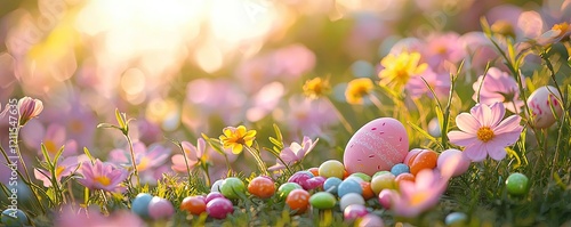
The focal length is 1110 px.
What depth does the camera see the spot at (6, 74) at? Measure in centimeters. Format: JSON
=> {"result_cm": 139.9}
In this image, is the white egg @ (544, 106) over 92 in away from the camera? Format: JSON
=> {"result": false}
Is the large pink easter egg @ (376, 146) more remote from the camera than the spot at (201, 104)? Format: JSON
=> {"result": false}
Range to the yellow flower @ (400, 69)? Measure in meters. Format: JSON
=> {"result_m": 1.044}
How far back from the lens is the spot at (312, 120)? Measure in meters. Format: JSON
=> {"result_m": 1.198}
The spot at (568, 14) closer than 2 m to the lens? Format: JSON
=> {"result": true}
